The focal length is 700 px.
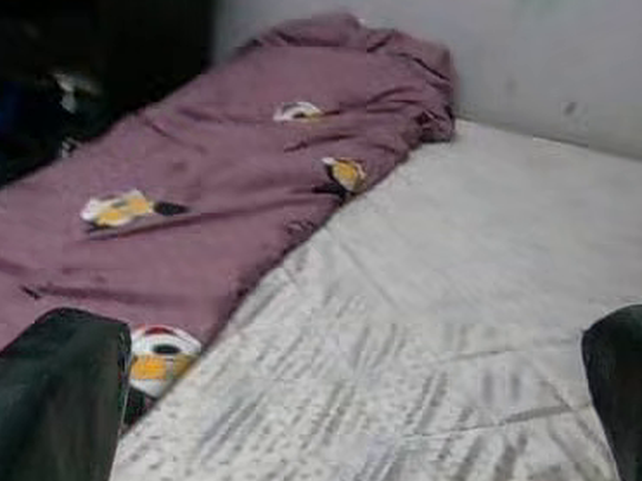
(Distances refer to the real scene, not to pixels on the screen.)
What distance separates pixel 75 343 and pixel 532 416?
625 millimetres

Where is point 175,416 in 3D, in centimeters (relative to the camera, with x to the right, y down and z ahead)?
(-12.7, 15.4, 60.8)

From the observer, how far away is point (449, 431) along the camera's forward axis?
618 millimetres

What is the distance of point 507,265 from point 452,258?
2.76 inches

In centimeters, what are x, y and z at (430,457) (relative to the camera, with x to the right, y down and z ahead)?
(9.3, 18.5, 58.8)

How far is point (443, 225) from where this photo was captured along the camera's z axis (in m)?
0.97

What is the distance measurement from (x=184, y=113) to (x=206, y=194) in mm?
289

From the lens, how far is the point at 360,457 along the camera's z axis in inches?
22.89

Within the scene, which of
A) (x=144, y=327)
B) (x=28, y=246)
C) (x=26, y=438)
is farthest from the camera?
(x=28, y=246)

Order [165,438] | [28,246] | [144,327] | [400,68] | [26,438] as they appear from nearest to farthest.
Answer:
[26,438] → [165,438] → [144,327] → [28,246] → [400,68]

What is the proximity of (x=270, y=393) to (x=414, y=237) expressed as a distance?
0.37m

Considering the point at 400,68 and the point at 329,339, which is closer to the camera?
the point at 329,339

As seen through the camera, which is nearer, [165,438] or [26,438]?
[26,438]

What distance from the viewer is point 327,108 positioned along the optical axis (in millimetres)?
1231

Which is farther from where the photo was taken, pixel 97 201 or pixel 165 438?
pixel 97 201

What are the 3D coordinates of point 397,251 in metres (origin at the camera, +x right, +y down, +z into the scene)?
(0.097, 0.015, 0.900)

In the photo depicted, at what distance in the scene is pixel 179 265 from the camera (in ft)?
2.57

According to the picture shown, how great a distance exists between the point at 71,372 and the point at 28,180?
96.7cm

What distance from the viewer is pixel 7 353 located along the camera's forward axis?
0.08m

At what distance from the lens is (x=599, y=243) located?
967mm

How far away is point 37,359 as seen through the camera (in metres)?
0.08

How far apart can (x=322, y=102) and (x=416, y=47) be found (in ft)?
0.76

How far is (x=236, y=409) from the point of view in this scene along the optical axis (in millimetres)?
622
